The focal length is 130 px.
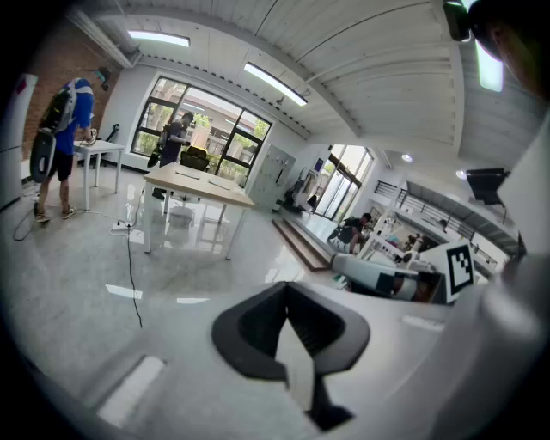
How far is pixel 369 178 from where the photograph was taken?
590.1 cm

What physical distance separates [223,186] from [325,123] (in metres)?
2.959

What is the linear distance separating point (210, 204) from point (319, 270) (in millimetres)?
2494

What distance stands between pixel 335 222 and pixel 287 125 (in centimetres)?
514.9

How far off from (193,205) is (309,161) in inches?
145.96

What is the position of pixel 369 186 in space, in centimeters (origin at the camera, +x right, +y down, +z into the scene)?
(488.9, -176.0, 613.7)

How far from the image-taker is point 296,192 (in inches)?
160.45

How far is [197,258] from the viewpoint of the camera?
1188 mm

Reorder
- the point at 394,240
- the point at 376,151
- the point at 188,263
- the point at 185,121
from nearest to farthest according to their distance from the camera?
the point at 188,263 → the point at 394,240 → the point at 185,121 → the point at 376,151

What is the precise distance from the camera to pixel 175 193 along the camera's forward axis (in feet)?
7.272

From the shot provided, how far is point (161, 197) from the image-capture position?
5.761 feet

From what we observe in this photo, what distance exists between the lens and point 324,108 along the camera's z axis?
2106 mm

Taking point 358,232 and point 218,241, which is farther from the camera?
point 358,232

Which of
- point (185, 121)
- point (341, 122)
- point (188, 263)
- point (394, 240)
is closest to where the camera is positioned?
point (188, 263)

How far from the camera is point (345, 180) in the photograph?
563.8 centimetres

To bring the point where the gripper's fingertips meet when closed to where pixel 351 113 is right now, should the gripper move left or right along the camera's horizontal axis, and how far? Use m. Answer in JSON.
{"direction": "right", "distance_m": 1.329}

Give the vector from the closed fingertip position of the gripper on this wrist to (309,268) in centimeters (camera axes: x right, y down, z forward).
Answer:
(45.0, 73.8, 180.6)

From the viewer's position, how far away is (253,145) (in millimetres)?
3511

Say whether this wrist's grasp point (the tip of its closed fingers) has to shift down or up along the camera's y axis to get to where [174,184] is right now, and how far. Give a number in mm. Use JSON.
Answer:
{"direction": "up", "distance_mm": 310}

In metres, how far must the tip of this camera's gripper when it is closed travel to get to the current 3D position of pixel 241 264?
1.479

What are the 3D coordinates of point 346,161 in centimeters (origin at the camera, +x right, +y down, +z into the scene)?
(298.3, -257.7, 517.3)

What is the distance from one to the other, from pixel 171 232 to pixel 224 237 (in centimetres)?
70.8

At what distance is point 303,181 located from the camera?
13.094 feet

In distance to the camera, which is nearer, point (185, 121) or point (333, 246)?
point (185, 121)

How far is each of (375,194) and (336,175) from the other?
3135 millimetres

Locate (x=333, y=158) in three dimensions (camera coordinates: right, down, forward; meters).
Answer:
(2.189, -2.455, 4.810)

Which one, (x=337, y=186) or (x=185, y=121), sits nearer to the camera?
(x=185, y=121)
